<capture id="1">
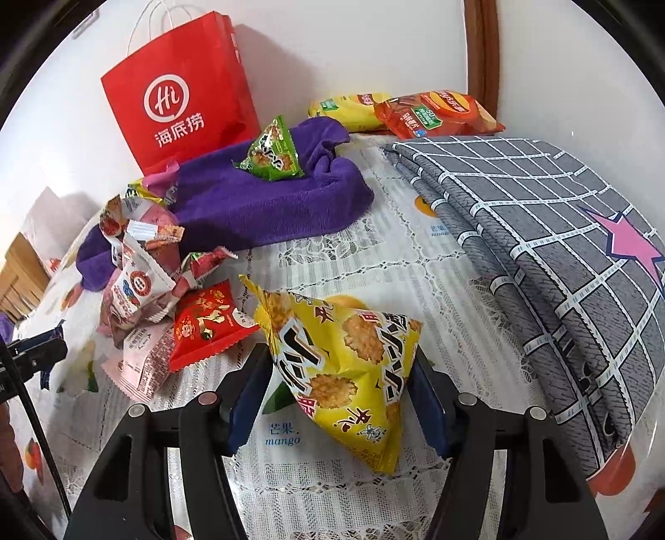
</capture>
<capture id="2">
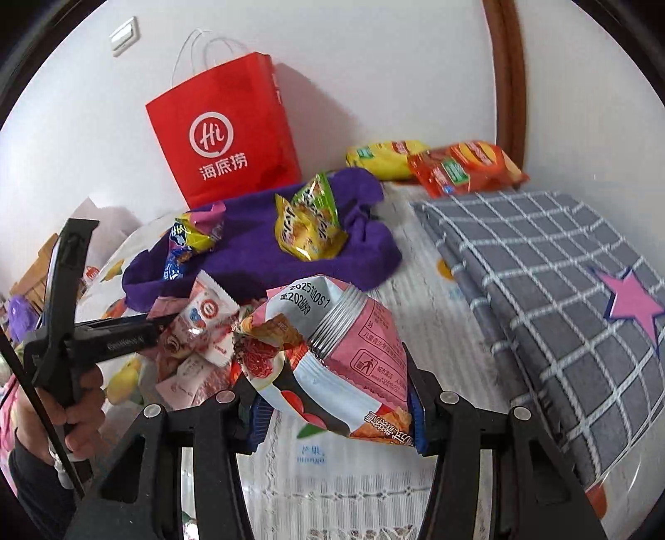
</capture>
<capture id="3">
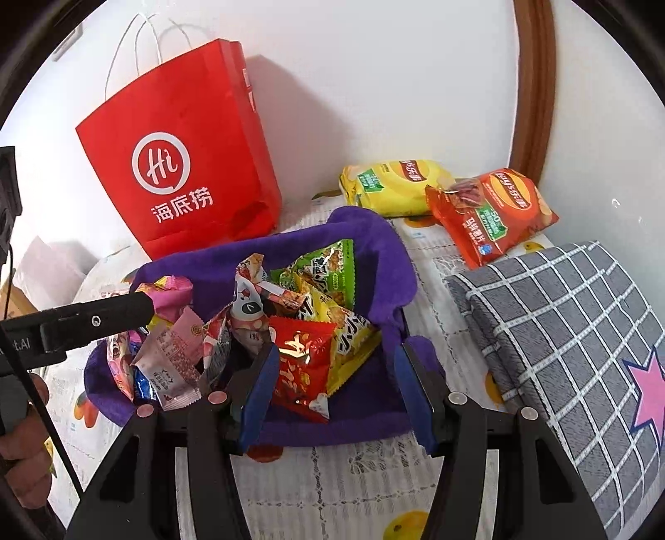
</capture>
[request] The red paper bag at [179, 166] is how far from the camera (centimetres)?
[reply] 23.5 cm
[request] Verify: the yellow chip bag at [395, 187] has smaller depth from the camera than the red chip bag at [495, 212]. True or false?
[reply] false
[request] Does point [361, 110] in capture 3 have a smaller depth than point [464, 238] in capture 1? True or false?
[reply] false
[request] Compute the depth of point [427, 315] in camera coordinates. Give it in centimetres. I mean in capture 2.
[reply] 19.6 cm
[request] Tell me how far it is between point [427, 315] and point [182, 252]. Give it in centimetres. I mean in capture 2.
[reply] 31.2 cm
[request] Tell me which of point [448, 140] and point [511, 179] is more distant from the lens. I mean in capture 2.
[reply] point [448, 140]
